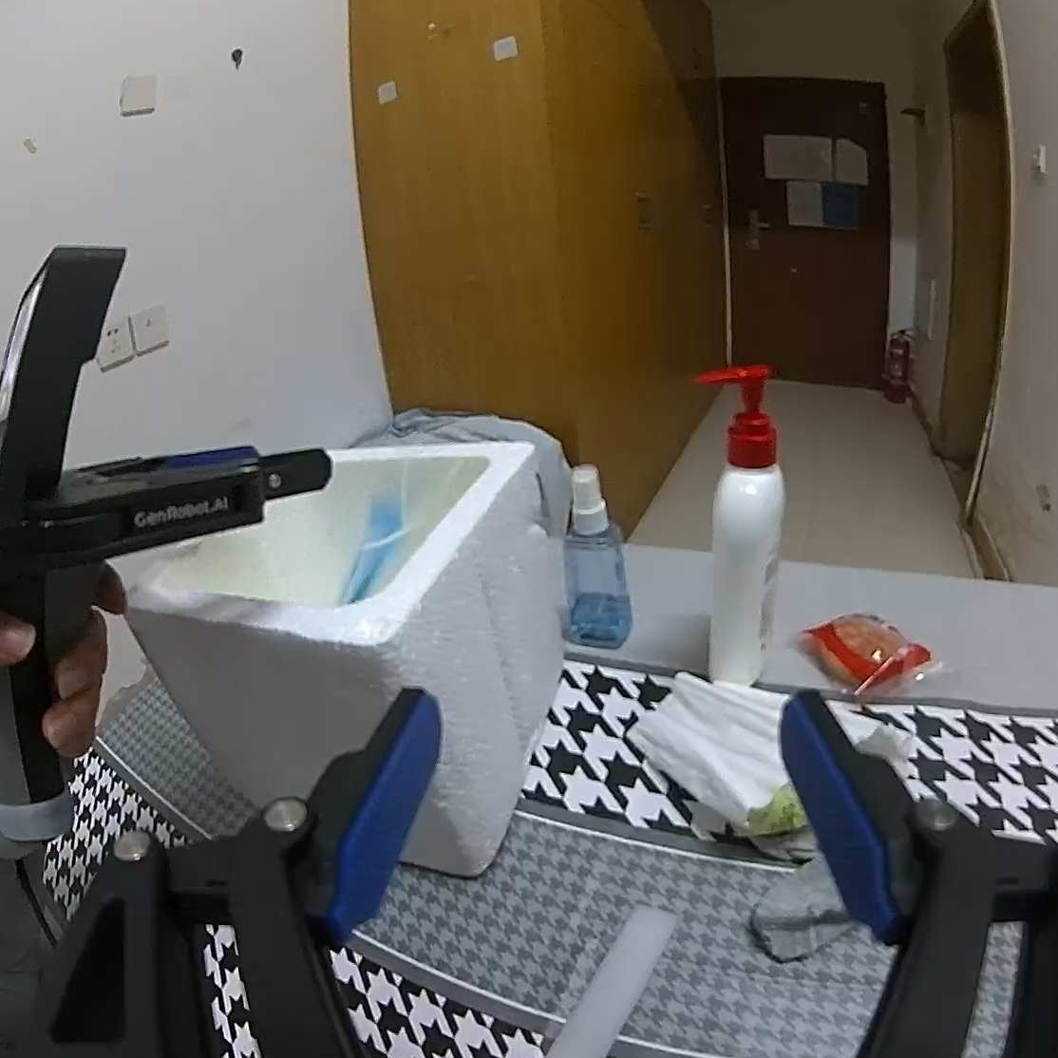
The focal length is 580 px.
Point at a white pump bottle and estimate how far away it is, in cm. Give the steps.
Location: (746, 565)
Endpoints: (713, 525), (782, 523)
Apparent size = √((782 - 713)² + (525 - 523)²) = 69 px
True size ≈ 3.8 cm
Depth = focal length · true size / apparent size = 580 · 3.8 / 69 = 31.9 cm
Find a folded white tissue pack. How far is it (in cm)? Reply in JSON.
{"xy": [718, 746], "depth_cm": 28.4}
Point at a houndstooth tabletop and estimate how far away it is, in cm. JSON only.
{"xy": [1036, 784], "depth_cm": 25.5}
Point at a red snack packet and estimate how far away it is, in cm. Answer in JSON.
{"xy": [870, 651], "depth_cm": 34.3}
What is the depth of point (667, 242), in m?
2.048
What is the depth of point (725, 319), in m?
3.390
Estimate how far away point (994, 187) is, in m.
1.718
